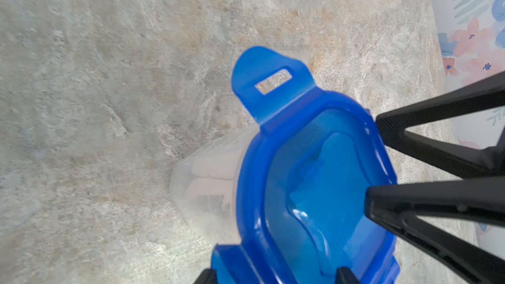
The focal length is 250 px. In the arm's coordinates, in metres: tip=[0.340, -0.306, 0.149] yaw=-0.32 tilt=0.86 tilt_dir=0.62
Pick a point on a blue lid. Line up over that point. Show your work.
Blue lid: pixel (301, 113)
Spot straight below the gripper: (277, 276)
Offset right in the image: about 0.000 m
Offset up in the image: about 0.056 m
Image right, in the arm's axes = (cos(yaw), sin(yaw)) = (cos(-0.32), sin(-0.32)) = (0.949, -0.315)
Image up, in the arm's axes = (-sin(yaw), cos(yaw)) = (0.315, 0.949)
Move = offset right * image right + offset up * image up = 0.000 * (0.949, -0.315) + 0.056 * (0.315, 0.949) = (0.018, 0.053) m
New position = tip + move = (0.340, -0.306) + (0.018, 0.053) = (0.358, -0.253) m
Length of the move = sqrt(0.018^2 + 0.053^2) = 0.056 m
Lined up before the move (within 0.02 m)? 0.056 >= 0.02, so no
